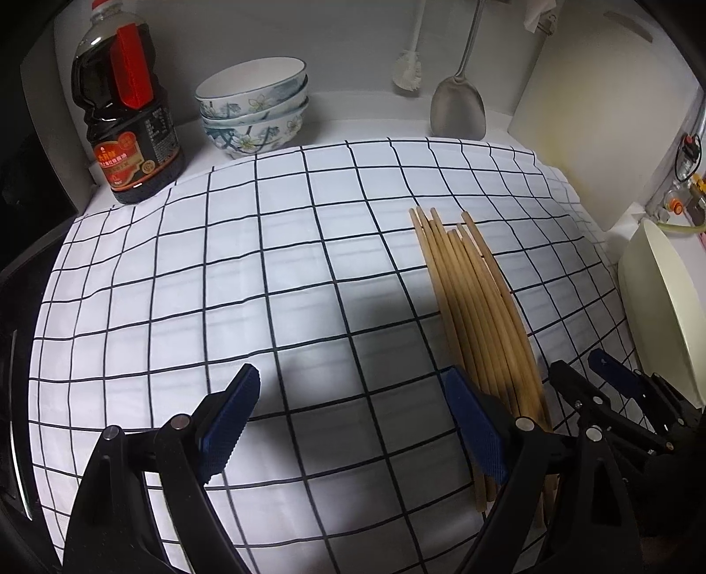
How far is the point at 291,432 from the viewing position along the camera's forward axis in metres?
0.135

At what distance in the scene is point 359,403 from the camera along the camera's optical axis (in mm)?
148

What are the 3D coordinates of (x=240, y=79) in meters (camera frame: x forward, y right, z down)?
(0.196, -0.116, -0.221)

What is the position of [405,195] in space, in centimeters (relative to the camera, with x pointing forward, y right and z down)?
(24.1, 5.0, -9.4)

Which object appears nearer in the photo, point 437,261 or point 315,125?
point 437,261

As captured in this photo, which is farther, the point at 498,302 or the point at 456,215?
the point at 456,215

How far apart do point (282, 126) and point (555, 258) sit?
12.17 inches

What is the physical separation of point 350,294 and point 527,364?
0.465ft

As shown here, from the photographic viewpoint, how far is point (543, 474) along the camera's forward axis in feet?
0.148

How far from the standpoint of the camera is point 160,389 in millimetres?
135

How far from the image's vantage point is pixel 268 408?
5.53 inches

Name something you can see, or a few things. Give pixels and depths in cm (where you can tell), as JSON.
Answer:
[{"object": "cutting board", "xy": [596, 111]}, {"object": "brush", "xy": [408, 71], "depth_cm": 27.3}, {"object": "soy sauce bottle", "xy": [128, 115]}, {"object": "white checked cloth", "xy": [265, 265], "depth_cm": 18.9}, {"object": "metal spatula", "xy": [459, 106], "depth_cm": 26.3}]

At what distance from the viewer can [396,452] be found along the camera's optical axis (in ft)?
0.441

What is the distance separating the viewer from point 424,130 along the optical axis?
1.115ft

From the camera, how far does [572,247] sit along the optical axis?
9.38 inches

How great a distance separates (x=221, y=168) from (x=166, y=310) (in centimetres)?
15.2

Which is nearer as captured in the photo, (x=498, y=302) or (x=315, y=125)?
(x=498, y=302)

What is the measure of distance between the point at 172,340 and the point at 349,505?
0.152 metres
